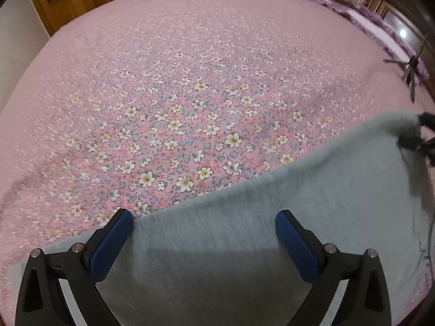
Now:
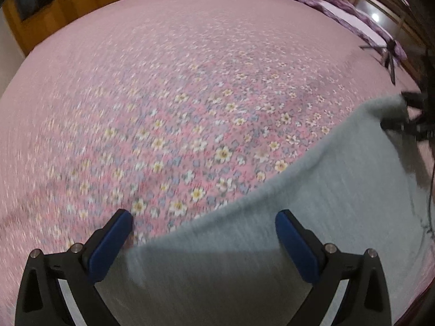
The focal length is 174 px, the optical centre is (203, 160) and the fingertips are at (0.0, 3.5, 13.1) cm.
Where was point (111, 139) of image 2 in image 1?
[132, 117]
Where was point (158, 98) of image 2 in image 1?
[179, 85]
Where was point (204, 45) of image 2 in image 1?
[228, 40]
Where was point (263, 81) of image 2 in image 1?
[280, 80]
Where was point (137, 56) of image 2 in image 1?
[163, 45]
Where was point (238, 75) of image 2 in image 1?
[257, 71]
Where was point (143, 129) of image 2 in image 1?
[162, 111]
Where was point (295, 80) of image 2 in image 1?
[311, 83]
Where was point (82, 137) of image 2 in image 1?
[104, 113]
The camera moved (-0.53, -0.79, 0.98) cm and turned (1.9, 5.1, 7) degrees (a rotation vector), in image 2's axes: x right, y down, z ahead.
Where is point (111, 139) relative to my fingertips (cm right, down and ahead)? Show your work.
Same point in image 1: (132, 117)
Lens distortion: too large to triangulate
Estimated depth ≈ 13.8 cm
Right of the camera ≈ -8.1 cm
Down from the camera ≈ -1.9 cm
Offset = (right, down, depth) - fingertips = (-8.1, -1.9, 13.8) - (0.0, 3.5, 13.1) = (-8.1, -5.4, 0.7) cm
If I closed now, would that point be between the fingertips? no
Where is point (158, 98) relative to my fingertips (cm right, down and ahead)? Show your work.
Same point in image 1: (179, 85)
Lens distortion: small
Corrected for the turn = (179, 85) rotated by (-1.9, -5.1, -7) degrees = (155, 95)
Parallax in x = 155 - 158 = -3 px, too small to triangulate
Estimated depth ≈ 15.7 cm
Right of the camera ≈ -4.4 cm
Down from the camera ≈ -6.0 cm
Offset = (right, down, depth) - fingertips = (-4.4, -6.0, 15.7) - (0.0, 3.5, 13.1) = (-4.4, -9.5, 2.6) cm
If I closed now, would that point be between the fingertips? no
